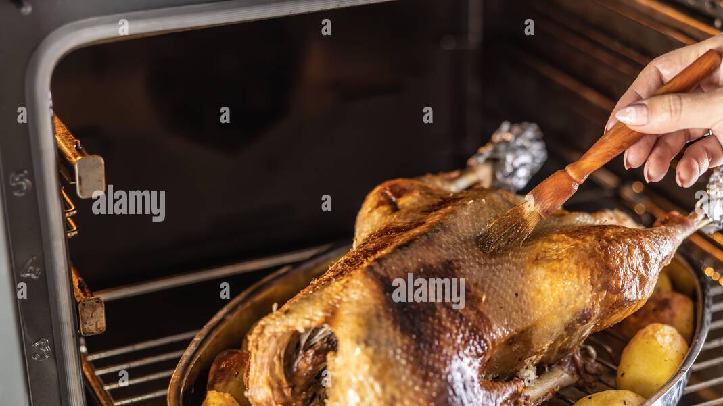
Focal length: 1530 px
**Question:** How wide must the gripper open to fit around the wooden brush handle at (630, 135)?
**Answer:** ~18 millimetres

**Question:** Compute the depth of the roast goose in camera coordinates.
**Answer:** ~1063 millimetres

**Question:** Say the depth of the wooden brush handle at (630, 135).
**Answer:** ~1144 millimetres

